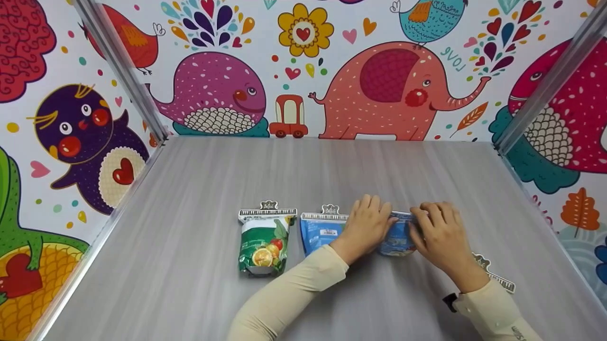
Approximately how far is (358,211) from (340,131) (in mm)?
430

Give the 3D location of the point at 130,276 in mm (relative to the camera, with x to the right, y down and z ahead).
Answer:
(-387, 246, 551)

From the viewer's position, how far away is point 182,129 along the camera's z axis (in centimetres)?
90.0

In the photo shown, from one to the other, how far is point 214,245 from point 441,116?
2.546ft

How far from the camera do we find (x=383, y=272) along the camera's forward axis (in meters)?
0.553

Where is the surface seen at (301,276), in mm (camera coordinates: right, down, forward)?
(-5, 184, 413)

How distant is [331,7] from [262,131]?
44.2cm

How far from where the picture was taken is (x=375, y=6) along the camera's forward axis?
591 mm

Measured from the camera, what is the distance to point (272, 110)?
2.681 ft

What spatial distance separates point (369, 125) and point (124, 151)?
78.4cm

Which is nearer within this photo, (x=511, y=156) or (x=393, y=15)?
(x=393, y=15)

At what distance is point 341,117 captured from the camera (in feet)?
2.689

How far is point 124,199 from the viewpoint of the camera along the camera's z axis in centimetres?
75.4

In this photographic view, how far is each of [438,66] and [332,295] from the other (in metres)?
0.649

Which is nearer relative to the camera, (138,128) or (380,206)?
(380,206)

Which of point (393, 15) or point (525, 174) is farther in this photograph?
point (525, 174)

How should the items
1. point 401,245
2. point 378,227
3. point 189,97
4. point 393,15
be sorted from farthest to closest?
point 189,97 → point 393,15 → point 401,245 → point 378,227

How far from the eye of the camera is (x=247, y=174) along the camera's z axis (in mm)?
751

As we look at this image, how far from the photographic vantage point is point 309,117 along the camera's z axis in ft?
2.739

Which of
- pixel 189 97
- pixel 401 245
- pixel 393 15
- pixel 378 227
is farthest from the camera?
pixel 189 97

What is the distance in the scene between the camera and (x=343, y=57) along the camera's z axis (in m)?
0.680

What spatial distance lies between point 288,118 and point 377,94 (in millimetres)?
294

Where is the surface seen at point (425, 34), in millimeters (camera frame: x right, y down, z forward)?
(308, -331, 623)
